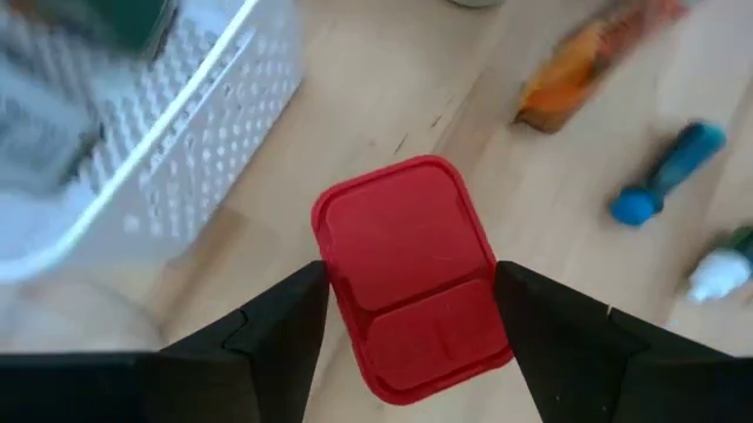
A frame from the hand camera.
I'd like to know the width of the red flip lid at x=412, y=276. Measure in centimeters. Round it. The red flip lid at x=412, y=276: about 5 cm.
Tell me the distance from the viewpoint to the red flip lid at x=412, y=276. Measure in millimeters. It's about 108 mm away.
